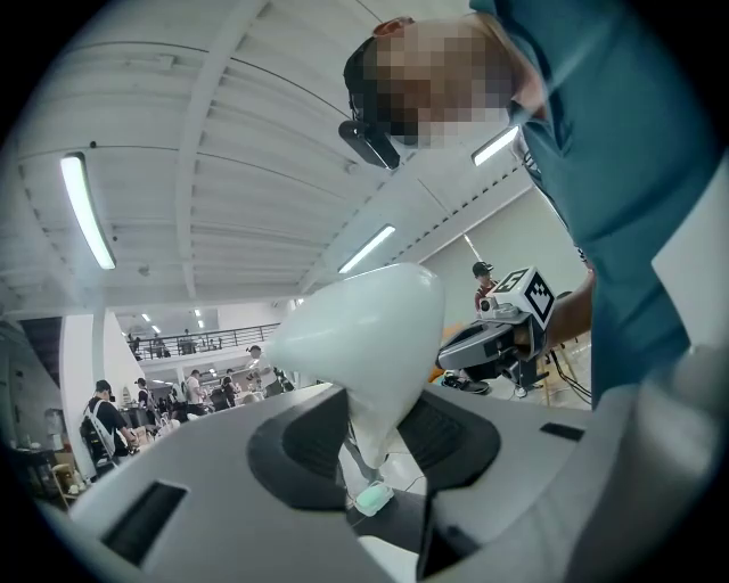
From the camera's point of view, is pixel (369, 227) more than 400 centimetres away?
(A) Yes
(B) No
B
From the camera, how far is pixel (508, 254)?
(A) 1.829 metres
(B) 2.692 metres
B
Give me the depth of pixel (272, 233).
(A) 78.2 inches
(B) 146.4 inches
A
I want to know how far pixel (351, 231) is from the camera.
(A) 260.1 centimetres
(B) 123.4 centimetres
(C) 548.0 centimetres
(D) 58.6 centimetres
A
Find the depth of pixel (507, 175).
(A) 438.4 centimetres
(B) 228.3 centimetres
B
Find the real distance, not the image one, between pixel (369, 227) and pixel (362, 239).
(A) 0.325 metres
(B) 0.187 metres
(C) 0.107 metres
A
